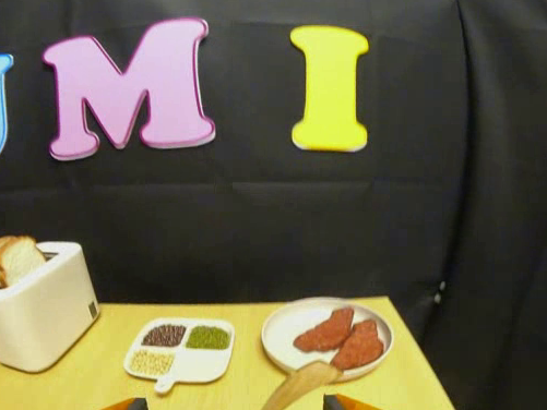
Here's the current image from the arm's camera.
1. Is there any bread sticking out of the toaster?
Yes, there is
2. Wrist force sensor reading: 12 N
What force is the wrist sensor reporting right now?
The wrist sensor is reporting a force of 12 N.
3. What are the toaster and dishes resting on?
A light wooden table
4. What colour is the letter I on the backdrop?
The letter I is yellow.
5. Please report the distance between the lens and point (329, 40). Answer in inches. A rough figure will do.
Approx. 27 inches.
